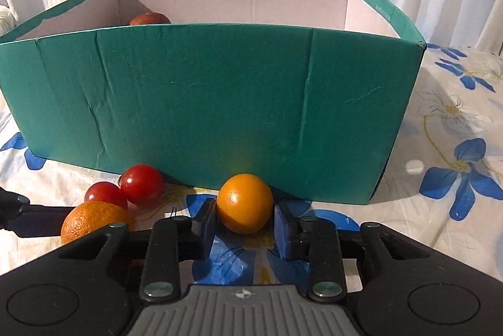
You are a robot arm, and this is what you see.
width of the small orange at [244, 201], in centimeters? 3.0 centimeters or so.
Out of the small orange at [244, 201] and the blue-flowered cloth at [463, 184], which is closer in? I'd say the small orange.
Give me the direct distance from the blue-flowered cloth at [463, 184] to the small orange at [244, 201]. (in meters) Just about 0.174 meters.
